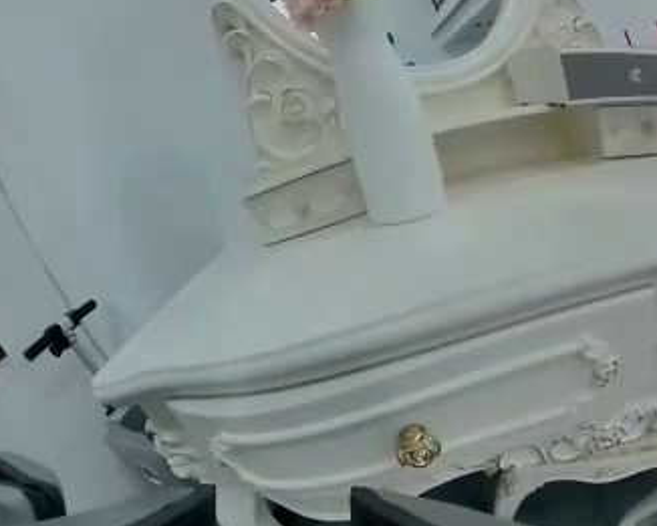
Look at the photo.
how far away is the small gold knob at (420, 444) from the spot at (480, 148)
Options: 78.2 cm | 146.3 cm | 41.8 cm
Answer:
41.8 cm
please estimate depth for the small gold knob at (420, 444)
Options: 18.7 cm | 31.6 cm
Answer:
18.7 cm
Depth check: is the spot at (269, 176) in front of the spot at (432, 289) from the camera's point of view?
Options: Yes | No
Answer:
No
Estimate the distance from the camera to the spot at (250, 71).
Options: 88.9 cm | 49.7 cm
Answer:
49.7 cm
how far away is the spot at (480, 148) from the camera in this shot
Options: 44.0 cm | 27.3 cm | 17.0 cm
Answer:
44.0 cm
Which is closest to the camera between the spot at (440, 337) and the spot at (500, 144)?
Options: the spot at (440, 337) | the spot at (500, 144)
Answer:
the spot at (440, 337)
